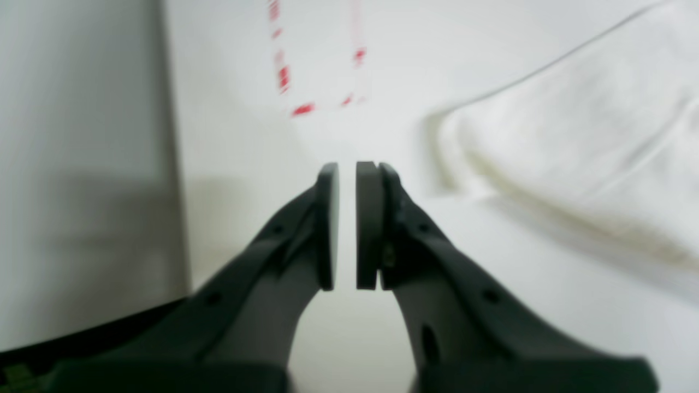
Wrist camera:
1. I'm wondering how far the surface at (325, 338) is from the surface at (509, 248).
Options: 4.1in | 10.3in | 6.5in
6.5in
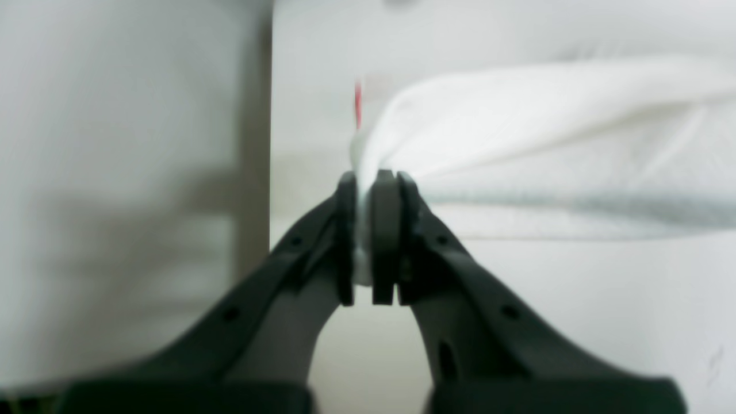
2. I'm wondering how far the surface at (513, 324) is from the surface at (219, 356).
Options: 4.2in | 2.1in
2.1in
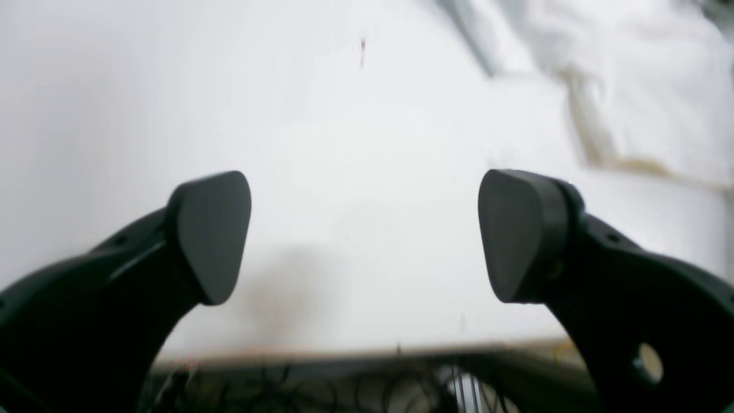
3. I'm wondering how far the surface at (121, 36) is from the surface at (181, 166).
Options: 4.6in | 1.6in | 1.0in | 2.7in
4.6in
